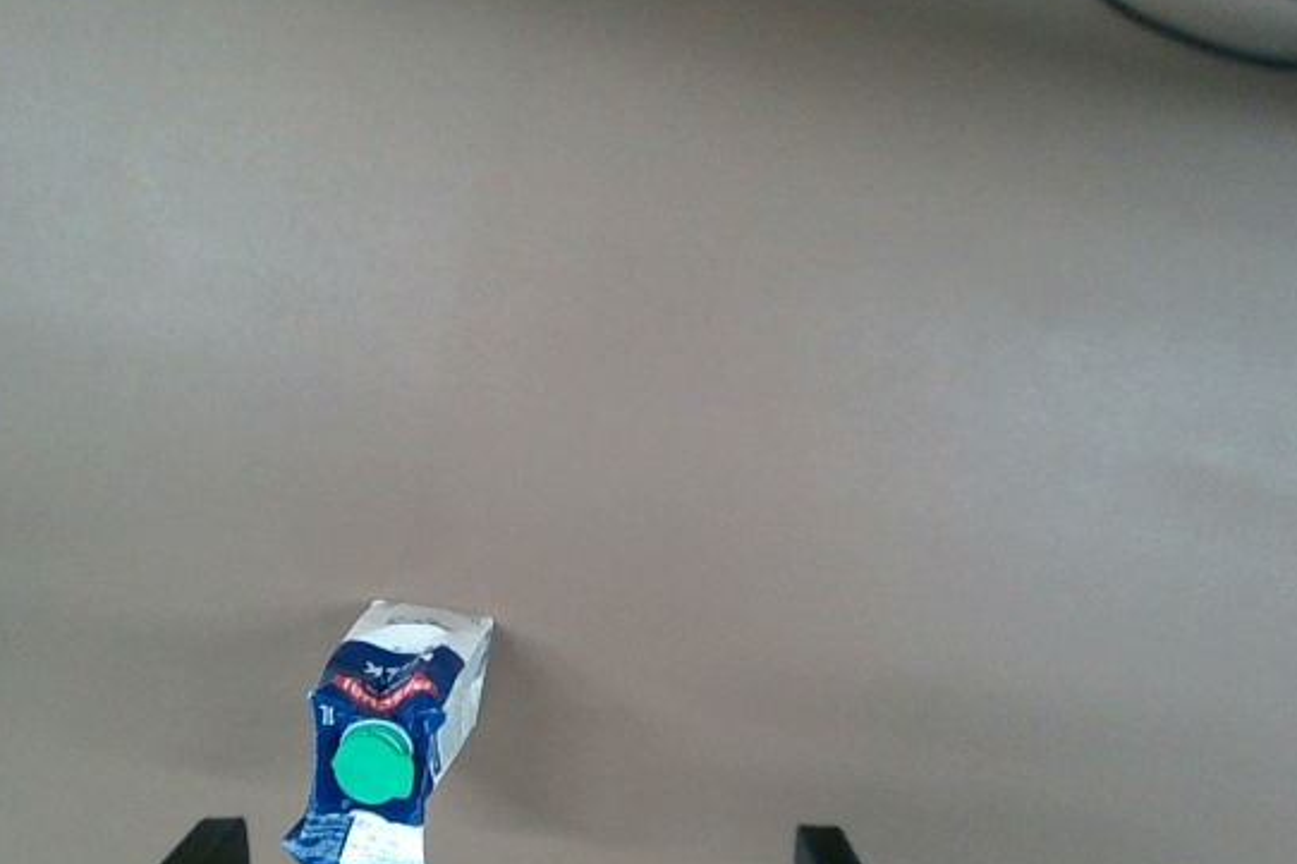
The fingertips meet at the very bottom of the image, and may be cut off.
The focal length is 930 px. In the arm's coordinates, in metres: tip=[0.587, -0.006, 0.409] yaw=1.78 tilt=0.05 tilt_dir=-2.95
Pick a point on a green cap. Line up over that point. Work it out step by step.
Green cap: pixel (376, 757)
Going straight down, the gripper lands at: (568, 563)
Gap right in the picture ≈ -0.077 m
Gap up in the picture ≈ -0.056 m
Picture right, in the arm's axes = (cos(yaw), sin(yaw)) = (cos(1.78), sin(1.78)) = (-0.208, 0.978)
Picture up, in the arm's axes = (-sin(yaw), cos(yaw)) = (-0.978, -0.208)
Move = gap right * picture right + gap up * picture up = -0.077 * (-0.208, 0.978) + (-0.056) * (-0.978, -0.208) = (0.071, -0.064) m
New position = tip + move = (0.587, -0.006) + (0.071, -0.064) = (0.658, -0.070) m
Length of the move = sqrt(0.071^2 + (-0.064)^2) = 0.096 m
Lined up before the move (within 0.02 m)? 0.096 >= 0.02, so no
